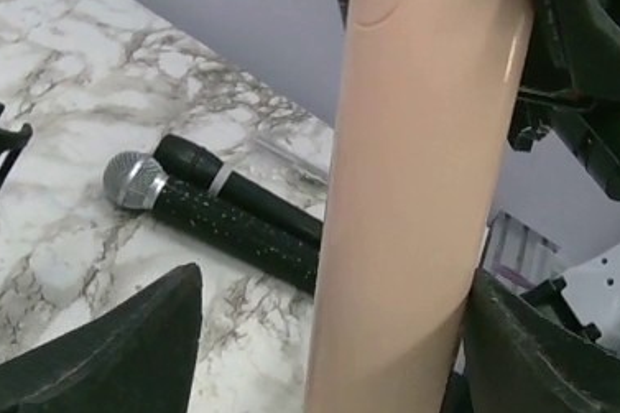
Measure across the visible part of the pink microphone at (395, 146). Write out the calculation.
Actual size ≈ 3.1 cm
Edges: (336, 133), (497, 171)
Apparent size = √((497 - 336)² + (171 - 133)²) = 165 px
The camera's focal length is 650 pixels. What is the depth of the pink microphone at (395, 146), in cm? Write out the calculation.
Distance from the camera = focal length · actual size / apparent size = 650 · 3.1 / 165 = 12.2 cm
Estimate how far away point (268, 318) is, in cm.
56.6
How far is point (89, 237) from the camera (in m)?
0.54
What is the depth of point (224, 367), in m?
0.51
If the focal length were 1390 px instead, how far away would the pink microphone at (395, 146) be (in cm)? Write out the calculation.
Distance from the camera = focal length · actual size / apparent size = 1390 · 3.1 / 165 = 26.1 cm
